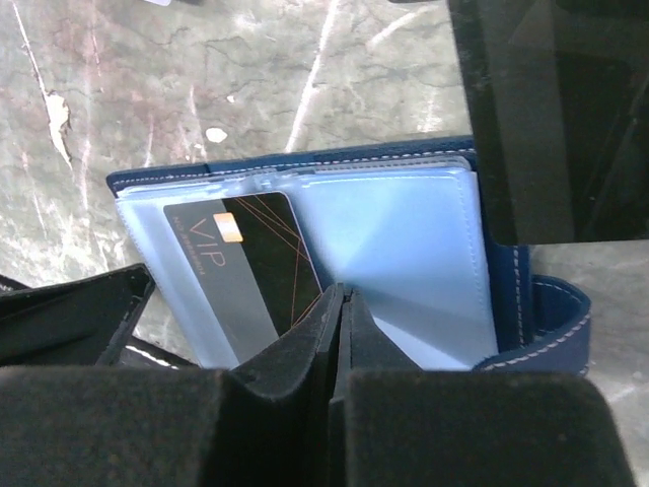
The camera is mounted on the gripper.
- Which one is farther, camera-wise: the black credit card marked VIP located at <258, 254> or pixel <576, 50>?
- Given the black credit card marked VIP located at <258, 254> and pixel <576, 50>, the farther one from the lens is the black credit card marked VIP located at <258, 254>.
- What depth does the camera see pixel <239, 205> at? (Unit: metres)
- In camera coordinates, pixel <239, 205> has a depth of 0.145 metres.
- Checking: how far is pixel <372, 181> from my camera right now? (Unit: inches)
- Pixel <372, 181> appears at a camera distance of 4.7 inches.
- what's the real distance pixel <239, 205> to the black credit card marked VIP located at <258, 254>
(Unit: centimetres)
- A string stretched from pixel <239, 205> to the black credit card marked VIP located at <258, 254> would measure 1.9 centimetres.
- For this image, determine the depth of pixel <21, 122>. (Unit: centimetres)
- In camera coordinates, pixel <21, 122> has a depth of 20.0 centimetres.
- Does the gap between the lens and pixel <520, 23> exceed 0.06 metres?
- Yep.
